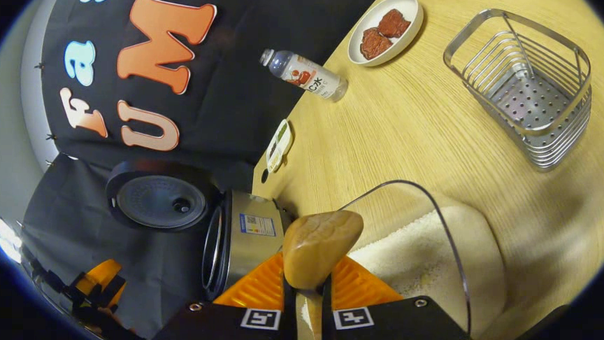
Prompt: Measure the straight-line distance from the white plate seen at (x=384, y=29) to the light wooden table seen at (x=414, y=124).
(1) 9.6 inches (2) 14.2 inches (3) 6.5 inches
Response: (1)

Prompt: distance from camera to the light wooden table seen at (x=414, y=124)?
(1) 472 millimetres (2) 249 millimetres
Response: (2)

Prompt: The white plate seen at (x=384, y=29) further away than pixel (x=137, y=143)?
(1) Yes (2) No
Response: (2)

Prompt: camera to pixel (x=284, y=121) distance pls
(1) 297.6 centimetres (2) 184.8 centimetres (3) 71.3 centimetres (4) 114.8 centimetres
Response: (3)

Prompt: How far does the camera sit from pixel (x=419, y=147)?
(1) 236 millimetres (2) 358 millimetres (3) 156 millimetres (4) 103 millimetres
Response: (1)

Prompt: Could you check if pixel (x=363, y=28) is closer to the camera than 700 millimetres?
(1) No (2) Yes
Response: (2)

